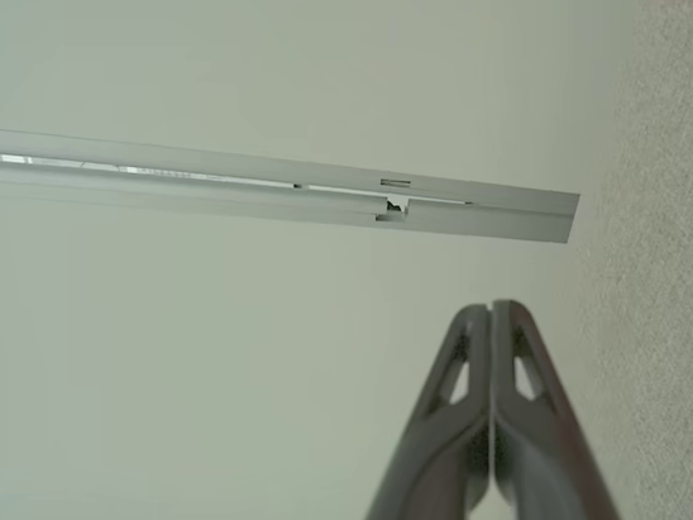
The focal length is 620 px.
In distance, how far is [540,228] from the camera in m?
0.768

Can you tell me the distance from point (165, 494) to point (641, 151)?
3.326 ft

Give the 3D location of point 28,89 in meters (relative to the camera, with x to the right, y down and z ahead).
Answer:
(-0.342, -0.187, 0.756)

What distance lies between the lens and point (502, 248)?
79.0 centimetres

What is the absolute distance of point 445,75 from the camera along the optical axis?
0.681 metres

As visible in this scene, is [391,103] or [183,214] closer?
[391,103]

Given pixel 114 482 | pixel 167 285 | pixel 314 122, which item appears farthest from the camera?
pixel 114 482

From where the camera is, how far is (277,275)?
849 mm

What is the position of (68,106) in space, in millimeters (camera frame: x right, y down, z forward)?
(-302, -170, 761)

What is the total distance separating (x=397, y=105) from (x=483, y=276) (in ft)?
0.838

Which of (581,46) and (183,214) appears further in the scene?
(183,214)

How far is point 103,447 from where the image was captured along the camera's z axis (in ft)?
3.436

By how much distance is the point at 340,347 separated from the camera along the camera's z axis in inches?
35.45

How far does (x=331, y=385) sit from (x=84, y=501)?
0.498 meters

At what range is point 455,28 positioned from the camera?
653mm

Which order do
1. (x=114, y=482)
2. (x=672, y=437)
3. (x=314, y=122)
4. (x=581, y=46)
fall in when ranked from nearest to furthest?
(x=672, y=437), (x=581, y=46), (x=314, y=122), (x=114, y=482)

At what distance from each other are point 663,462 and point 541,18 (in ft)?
1.727

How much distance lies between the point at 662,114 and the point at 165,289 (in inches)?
28.36

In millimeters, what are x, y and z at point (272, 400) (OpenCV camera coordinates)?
(-105, 211, 965)

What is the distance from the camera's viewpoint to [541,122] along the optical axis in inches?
27.31

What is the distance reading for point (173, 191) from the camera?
80.2 centimetres

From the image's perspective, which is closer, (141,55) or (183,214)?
(141,55)

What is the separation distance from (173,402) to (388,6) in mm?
650
